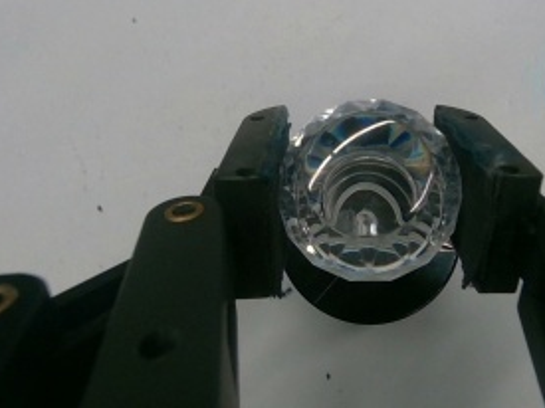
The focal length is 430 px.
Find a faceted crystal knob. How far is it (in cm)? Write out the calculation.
Location: (369, 173)
Opposite edges: (369, 102), (369, 280)
Span in pixels = 280 - 102 = 178 px
Actual span ≈ 4.0 cm
Distance = focal length × actual span / span in pixels = 430 × 4.0 / 178 = 9.7 cm
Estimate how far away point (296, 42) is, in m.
0.193
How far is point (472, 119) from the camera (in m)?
0.108
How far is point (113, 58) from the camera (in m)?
0.202
